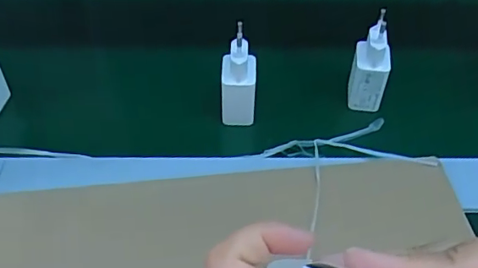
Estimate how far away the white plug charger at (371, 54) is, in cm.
43.8
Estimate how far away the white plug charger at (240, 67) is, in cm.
42.5
